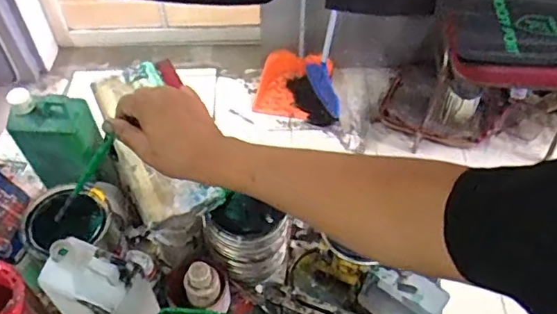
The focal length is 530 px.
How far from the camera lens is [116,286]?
514 mm

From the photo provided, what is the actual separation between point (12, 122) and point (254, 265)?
0.355 meters

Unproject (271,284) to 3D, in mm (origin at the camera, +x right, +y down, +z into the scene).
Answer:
(-10, 175, 729)

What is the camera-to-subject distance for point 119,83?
0.736m

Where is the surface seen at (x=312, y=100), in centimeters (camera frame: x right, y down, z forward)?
(12.6, -21.1, 204.4)

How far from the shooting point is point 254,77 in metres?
2.208

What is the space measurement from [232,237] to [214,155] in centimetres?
16.4

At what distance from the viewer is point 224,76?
2195mm

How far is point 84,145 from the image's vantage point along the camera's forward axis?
694 millimetres

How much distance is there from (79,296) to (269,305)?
0.276 metres

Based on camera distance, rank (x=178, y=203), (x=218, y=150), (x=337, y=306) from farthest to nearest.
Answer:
(x=337, y=306) → (x=178, y=203) → (x=218, y=150)

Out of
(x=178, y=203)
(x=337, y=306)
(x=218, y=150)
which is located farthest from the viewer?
(x=337, y=306)

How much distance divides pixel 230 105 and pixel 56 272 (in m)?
1.639

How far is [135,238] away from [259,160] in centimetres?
35.4

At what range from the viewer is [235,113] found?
2081 millimetres

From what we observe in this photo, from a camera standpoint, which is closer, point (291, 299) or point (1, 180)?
point (1, 180)

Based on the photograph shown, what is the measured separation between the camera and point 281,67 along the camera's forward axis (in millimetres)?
2156

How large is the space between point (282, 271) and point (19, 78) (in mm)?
1921

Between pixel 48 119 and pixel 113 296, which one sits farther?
pixel 48 119

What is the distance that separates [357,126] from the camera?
1.967 meters

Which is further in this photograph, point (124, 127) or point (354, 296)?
point (354, 296)

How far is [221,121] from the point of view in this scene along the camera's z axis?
2.111 meters

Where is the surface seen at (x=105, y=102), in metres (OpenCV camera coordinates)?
(-0.238, -0.075, 0.727)
